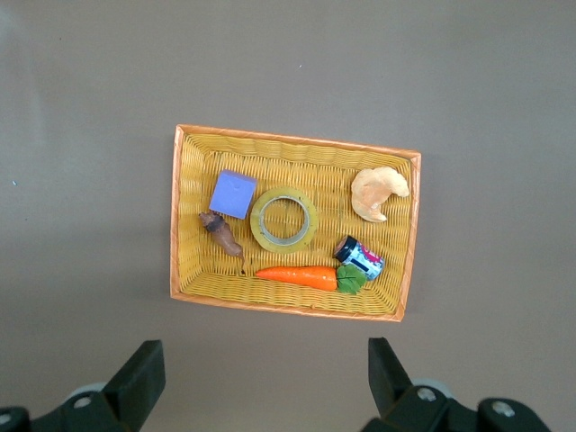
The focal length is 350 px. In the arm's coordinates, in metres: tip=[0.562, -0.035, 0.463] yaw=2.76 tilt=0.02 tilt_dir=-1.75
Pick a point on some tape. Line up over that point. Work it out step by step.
Tape: pixel (273, 243)
Going straight down, the gripper lands at: (282, 225)
Offset right in the image ~ -0.016 m
Offset up in the image ~ -0.028 m
Image right, in the arm's axes = (cos(yaw), sin(yaw)) = (cos(2.76), sin(2.76)) = (-0.928, 0.372)
Image up, in the arm's axes = (-sin(yaw), cos(yaw)) = (-0.372, -0.928)
Move = offset right * image right + offset up * image up = -0.016 * (-0.928, 0.372) + (-0.028) * (-0.372, -0.928) = (0.025, 0.020) m
New position = tip + move = (0.562, -0.035) + (0.025, 0.020) = (0.587, -0.015) m
Length of the move = sqrt(0.025**2 + 0.020**2) = 0.032 m
Lined up before the move (within 0.02 m)? 0.032 >= 0.02, so no
